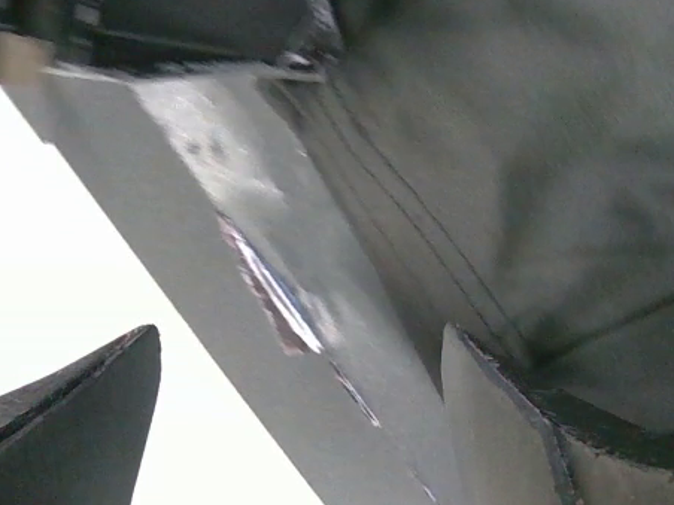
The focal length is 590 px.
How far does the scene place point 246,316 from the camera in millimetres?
226

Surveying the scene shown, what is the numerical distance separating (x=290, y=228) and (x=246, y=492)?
0.145m

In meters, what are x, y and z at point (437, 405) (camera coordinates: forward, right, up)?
(0.200, 0.034, -0.053)

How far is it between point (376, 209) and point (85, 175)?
13.2 centimetres

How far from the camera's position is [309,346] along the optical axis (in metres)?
0.216

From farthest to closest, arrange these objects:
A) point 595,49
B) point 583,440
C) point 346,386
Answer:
point 346,386 → point 595,49 → point 583,440

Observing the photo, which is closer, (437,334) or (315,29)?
(315,29)

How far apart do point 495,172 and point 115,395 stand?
0.368ft

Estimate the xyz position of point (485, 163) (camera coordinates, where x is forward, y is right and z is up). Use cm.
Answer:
(16.3, 4.1, 2.5)

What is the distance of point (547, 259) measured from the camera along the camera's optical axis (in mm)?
165

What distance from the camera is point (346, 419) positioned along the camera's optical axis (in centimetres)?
22.1

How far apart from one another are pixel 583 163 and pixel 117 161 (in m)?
0.170

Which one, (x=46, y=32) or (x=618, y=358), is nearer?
(x=46, y=32)

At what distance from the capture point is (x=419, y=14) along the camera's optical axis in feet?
0.514

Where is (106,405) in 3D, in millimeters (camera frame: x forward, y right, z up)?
(109, -44, -29)

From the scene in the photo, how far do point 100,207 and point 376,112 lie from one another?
135 millimetres

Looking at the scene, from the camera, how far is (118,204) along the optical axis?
0.782 feet

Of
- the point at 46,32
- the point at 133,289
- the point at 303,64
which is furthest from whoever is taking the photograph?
the point at 133,289

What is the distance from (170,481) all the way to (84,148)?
0.180 meters

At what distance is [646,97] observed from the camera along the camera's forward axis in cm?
13.9

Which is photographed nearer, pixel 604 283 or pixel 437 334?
pixel 604 283

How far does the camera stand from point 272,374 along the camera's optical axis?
0.232m

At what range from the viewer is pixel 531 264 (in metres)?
0.167
